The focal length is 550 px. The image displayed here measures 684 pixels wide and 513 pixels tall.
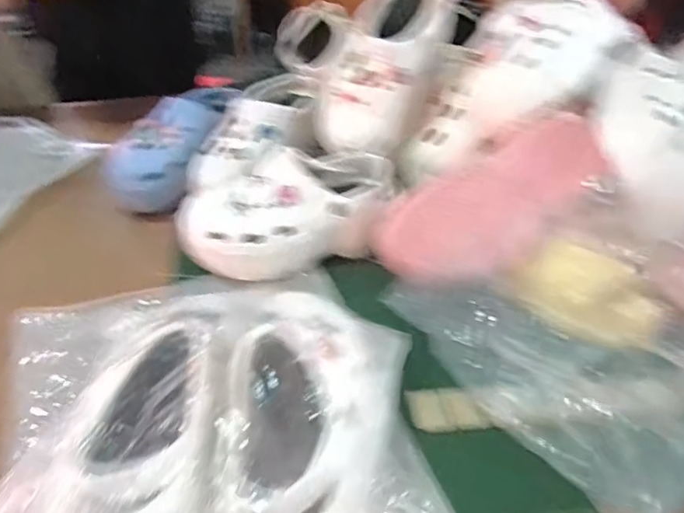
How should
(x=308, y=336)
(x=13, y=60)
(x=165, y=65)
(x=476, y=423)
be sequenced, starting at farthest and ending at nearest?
(x=165, y=65), (x=13, y=60), (x=476, y=423), (x=308, y=336)

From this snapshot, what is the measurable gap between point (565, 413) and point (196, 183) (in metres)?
0.50

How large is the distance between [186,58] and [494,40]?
2.363ft

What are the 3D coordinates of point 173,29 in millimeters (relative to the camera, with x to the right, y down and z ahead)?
(-345, -465, 1110)

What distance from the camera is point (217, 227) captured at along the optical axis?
593 millimetres

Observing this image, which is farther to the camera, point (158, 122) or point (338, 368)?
point (158, 122)

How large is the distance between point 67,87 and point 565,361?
97.8cm

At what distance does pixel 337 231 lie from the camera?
0.61 m

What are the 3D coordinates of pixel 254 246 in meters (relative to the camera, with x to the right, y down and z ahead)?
(-0.095, -0.011, 0.593)

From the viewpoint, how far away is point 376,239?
0.62m

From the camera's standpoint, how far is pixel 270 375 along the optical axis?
0.35m

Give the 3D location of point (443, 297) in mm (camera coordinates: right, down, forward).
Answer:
(93, 38, 521)

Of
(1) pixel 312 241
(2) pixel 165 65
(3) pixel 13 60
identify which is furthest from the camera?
(2) pixel 165 65

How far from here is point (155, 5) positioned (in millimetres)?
1059

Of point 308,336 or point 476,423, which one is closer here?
point 308,336

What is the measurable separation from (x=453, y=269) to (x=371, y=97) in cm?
25.5

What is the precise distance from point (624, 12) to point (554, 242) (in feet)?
2.04

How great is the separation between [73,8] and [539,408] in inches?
38.59

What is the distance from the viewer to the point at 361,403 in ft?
1.34

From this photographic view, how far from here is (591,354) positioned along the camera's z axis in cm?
52.2

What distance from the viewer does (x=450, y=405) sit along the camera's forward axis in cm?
51.2

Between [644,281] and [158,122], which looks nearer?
[644,281]

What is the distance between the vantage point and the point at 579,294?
0.54 meters
